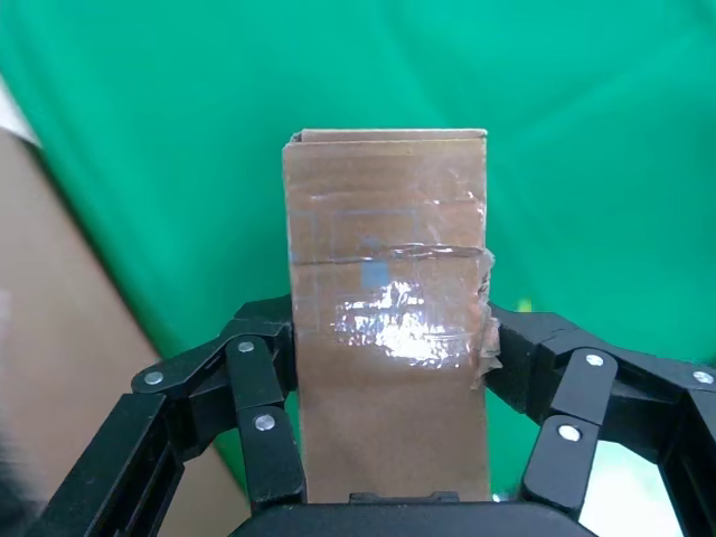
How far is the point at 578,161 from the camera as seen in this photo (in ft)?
1.389

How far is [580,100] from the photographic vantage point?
0.422m

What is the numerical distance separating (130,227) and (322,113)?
0.176 m

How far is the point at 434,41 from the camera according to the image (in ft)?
1.321

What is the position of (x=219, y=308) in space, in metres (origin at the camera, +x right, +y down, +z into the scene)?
(-0.111, 0.032, 0.388)

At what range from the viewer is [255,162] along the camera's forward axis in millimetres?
384

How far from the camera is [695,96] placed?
43.6 cm

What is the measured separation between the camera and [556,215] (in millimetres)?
423

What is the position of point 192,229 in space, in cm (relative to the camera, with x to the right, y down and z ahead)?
(-13.0, -3.0, 38.0)

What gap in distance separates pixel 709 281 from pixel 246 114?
1.421 ft

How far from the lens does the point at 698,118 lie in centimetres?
43.7

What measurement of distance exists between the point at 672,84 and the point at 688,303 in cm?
19.5

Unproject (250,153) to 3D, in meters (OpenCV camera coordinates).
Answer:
(-0.086, -0.091, 0.383)

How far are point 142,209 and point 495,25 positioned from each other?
0.325 meters

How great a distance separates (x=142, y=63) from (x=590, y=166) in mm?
376

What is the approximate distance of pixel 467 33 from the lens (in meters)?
0.406

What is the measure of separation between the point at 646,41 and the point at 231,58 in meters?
0.354

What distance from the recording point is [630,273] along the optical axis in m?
0.438
